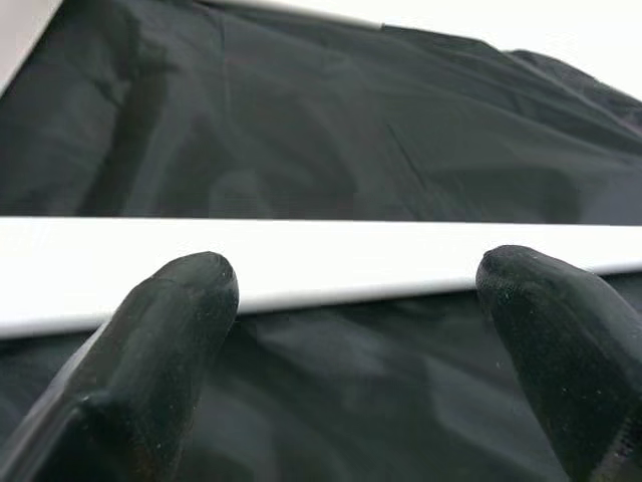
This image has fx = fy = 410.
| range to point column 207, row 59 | 355mm. |
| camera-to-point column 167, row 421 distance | 65mm. |
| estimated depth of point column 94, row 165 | 221mm. |
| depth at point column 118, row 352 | 60mm. |
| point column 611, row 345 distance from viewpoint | 60mm. |
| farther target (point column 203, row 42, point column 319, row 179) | Point column 203, row 42. |
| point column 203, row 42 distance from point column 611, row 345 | 414mm. |
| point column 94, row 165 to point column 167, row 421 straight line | 199mm. |
